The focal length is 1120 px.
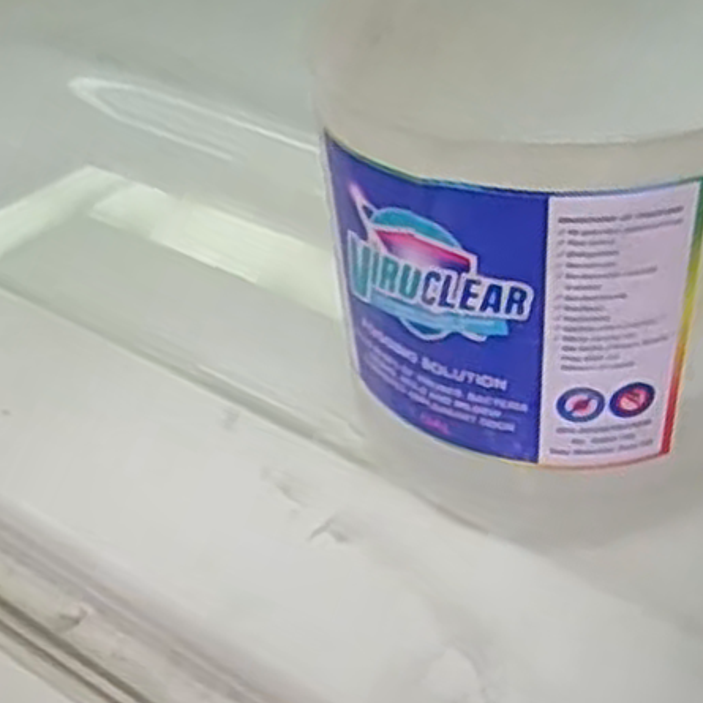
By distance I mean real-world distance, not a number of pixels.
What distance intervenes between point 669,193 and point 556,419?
78mm

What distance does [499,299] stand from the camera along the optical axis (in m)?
0.293

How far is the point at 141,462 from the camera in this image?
0.427m

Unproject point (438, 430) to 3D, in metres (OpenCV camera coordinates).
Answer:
(0.026, 0.024, 0.338)

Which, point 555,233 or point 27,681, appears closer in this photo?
point 555,233

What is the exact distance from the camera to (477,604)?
356 millimetres

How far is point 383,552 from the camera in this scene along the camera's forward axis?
0.375 meters

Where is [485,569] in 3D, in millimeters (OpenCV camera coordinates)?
(44, 72, 365)

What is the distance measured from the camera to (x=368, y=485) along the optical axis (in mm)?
399

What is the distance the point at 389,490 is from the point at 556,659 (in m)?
0.088

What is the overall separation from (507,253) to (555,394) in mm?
49

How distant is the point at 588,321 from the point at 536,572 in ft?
0.358

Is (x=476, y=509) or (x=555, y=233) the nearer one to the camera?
(x=555, y=233)

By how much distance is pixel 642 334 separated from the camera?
0.295 meters

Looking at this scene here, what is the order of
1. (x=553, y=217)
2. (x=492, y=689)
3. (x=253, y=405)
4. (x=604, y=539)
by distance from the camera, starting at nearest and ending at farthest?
(x=553, y=217), (x=492, y=689), (x=604, y=539), (x=253, y=405)

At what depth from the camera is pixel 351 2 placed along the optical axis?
338 mm

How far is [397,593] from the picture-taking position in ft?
1.187

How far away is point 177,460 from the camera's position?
1.383ft

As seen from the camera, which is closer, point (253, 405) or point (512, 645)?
point (512, 645)

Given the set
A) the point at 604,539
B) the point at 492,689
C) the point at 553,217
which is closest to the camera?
the point at 553,217

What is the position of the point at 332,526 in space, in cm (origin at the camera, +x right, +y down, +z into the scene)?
(-0.7, 6.0, 38.4)

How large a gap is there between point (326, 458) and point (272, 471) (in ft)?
0.066

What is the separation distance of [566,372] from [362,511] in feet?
0.370
